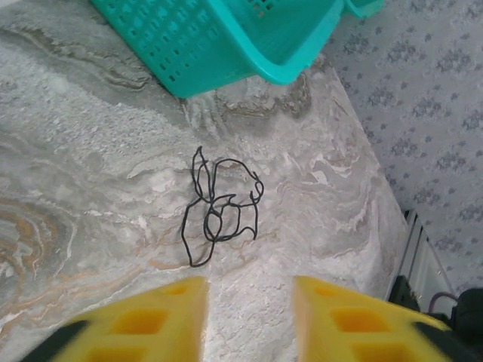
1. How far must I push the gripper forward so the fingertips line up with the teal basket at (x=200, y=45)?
144 mm or so.
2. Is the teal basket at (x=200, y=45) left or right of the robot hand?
I'd say left.
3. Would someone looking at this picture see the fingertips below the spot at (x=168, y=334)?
No.
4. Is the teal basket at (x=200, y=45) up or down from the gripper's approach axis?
Move up.
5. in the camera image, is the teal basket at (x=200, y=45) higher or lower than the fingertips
In the camera image, the teal basket at (x=200, y=45) appears higher than the fingertips.
